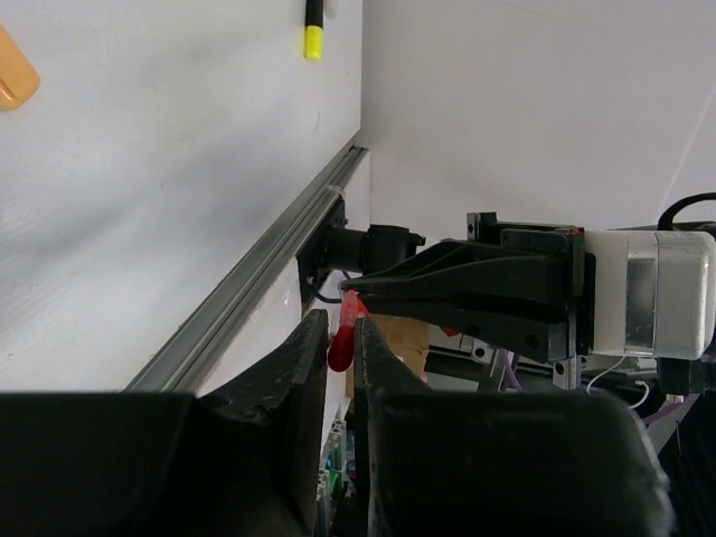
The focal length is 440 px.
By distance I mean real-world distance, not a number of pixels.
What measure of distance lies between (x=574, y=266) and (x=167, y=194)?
0.844 feet

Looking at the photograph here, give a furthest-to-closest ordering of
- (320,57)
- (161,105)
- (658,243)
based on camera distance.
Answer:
(320,57), (161,105), (658,243)

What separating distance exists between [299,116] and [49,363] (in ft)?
1.23

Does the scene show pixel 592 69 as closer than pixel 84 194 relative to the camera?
No

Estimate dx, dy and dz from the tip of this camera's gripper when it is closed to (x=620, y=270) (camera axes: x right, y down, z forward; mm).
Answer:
(113, -18, 28)

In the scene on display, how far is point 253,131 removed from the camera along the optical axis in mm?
407

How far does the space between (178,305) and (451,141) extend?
62.8 centimetres

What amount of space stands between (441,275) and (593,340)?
7.9 cm

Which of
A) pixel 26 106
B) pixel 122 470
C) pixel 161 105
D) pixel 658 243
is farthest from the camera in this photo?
pixel 161 105

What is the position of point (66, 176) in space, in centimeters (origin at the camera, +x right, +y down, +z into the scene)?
(-14.9, -4.9, 22.2)

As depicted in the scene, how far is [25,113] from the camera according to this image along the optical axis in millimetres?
196

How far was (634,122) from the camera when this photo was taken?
27.96 inches

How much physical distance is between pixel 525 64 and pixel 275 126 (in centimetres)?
47.9

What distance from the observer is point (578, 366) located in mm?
219

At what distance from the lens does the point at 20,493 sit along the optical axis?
0.097ft

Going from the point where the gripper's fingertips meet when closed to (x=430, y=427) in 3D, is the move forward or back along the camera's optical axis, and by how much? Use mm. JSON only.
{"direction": "back", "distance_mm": 117}

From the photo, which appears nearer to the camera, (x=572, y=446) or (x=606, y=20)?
(x=572, y=446)

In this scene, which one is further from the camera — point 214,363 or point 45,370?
point 214,363

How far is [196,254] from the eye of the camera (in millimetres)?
349

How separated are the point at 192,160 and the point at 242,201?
8.9cm

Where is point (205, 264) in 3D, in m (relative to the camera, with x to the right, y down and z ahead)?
(-0.127, -0.007, 0.364)

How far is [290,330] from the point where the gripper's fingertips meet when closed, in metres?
0.44

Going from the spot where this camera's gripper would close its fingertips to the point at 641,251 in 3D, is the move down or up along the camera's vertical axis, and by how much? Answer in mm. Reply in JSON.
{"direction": "up", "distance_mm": 25}

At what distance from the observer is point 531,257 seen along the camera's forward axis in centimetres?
20.5

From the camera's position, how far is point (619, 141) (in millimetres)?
731

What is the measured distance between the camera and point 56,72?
0.21m

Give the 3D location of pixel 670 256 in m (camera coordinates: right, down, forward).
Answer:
(0.109, -0.005, 0.152)
